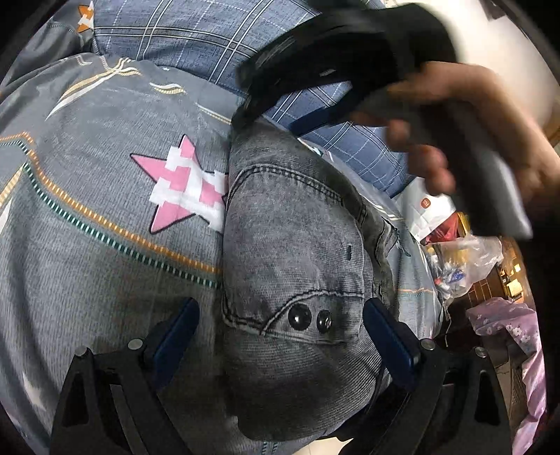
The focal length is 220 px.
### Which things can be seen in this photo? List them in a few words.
Denim garment, star-patterned cover, black gripper, hand, plastic bags

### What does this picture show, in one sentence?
A gripper is positioned over a bundled grey denim garment on a star-patterned cover, with a hand holding a black device at the upper right.

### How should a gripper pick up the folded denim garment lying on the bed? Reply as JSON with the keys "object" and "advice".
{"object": "folded denim garment", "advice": "Pinch a thick fold of the fabric firmly and lift slowly so it does not slip or drag the cover beneath it."}

### Find the distance between the grey jeans seen at (298, 252) and the camera. Give it in m.
0.134 meters

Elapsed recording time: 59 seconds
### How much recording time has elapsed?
The elapsed recording time is 59 seconds.

